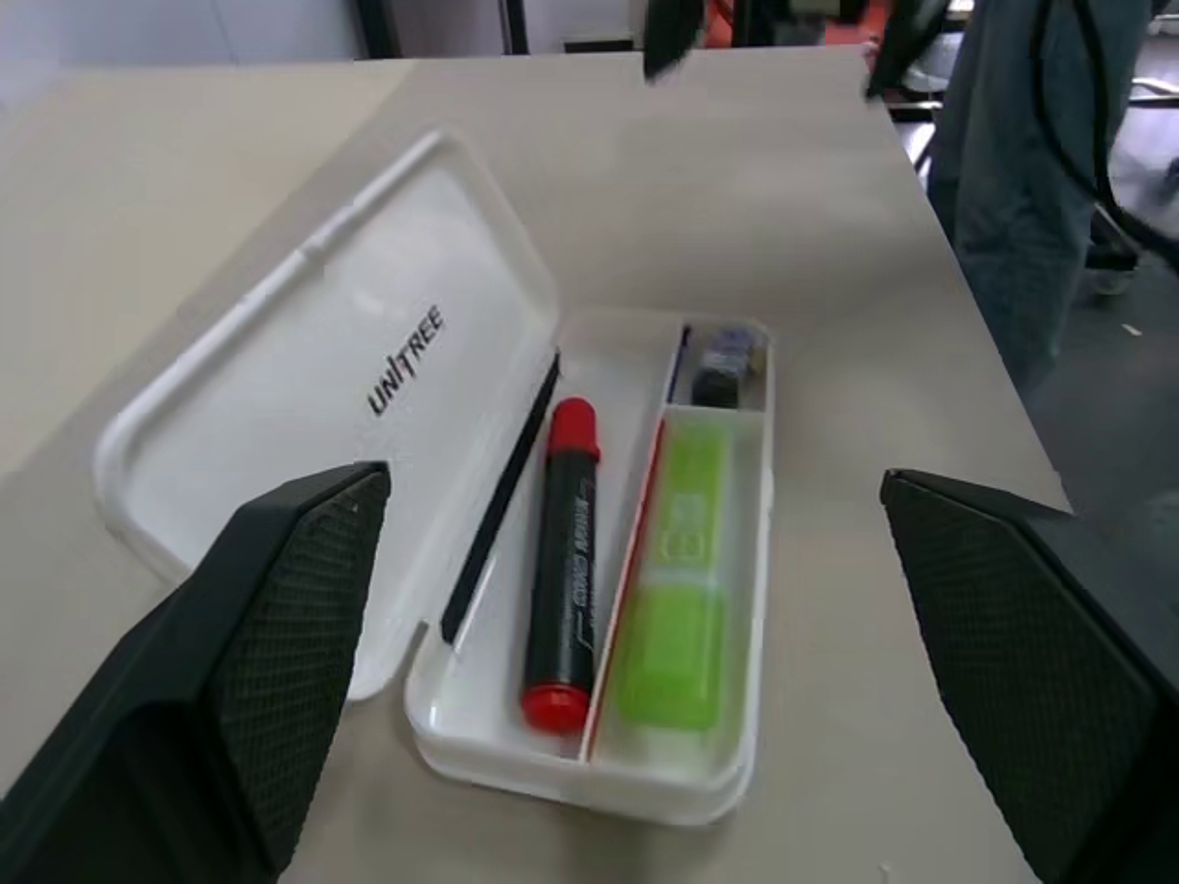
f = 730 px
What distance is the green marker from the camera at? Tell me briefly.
In this image, the depth of the green marker is roughly 19.6 cm.

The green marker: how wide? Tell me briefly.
The physical width of the green marker comes out to 2.4 cm.

